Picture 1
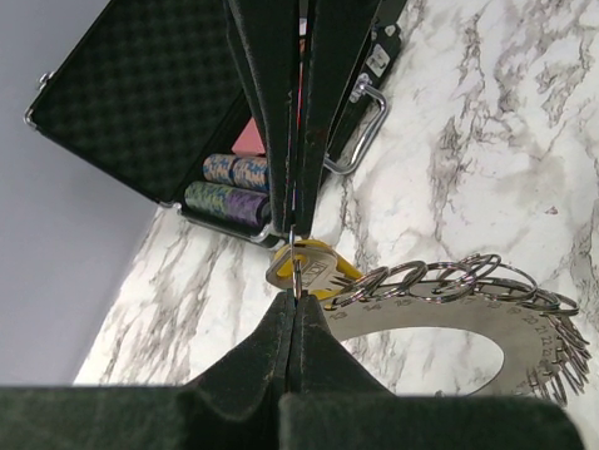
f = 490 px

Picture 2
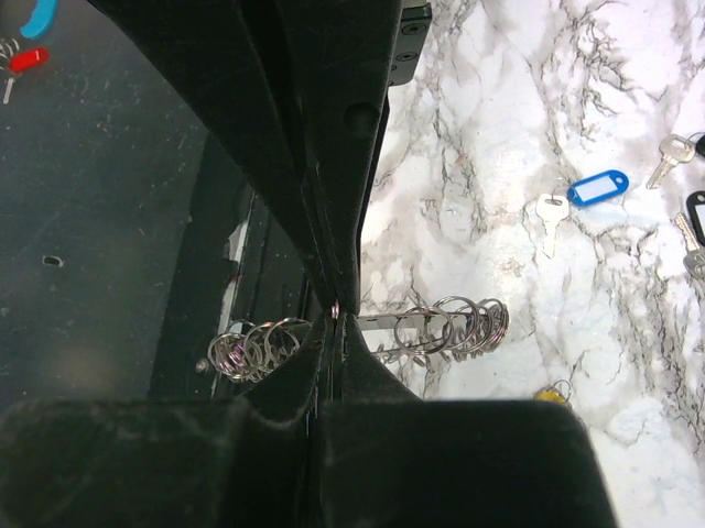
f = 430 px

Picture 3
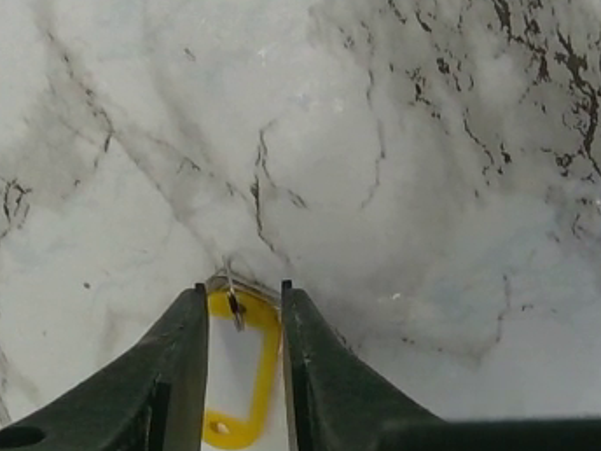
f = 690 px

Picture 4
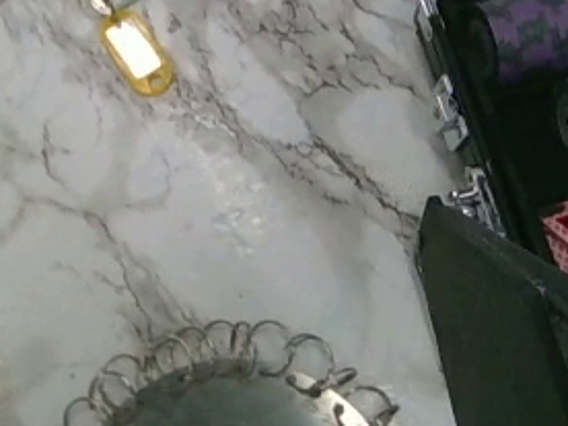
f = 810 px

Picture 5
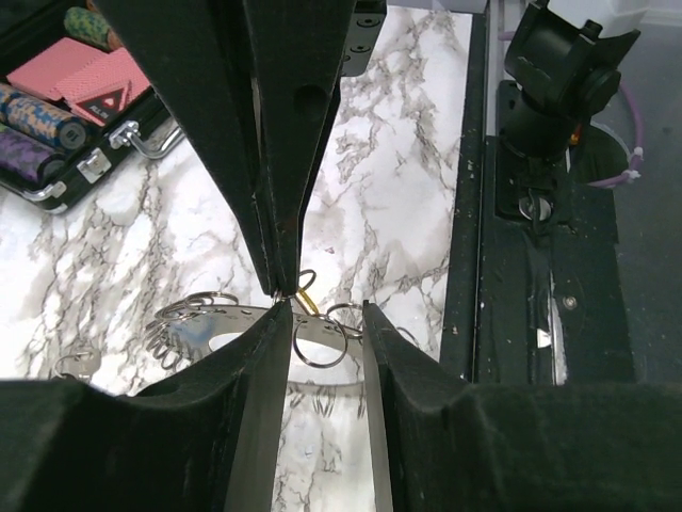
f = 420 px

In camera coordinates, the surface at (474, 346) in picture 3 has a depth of 6 inches.
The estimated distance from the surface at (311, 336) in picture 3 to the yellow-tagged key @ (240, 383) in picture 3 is 3 inches.
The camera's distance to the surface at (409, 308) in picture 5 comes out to 14 inches.
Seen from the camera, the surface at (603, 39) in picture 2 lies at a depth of 15 inches.
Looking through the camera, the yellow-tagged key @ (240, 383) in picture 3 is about 7 inches away.
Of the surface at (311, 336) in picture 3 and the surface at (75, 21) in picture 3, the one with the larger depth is the surface at (75, 21) in picture 3.
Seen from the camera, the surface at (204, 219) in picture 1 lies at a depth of 23 inches.
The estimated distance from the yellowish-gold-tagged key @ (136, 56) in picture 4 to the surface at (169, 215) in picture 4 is 3 inches.
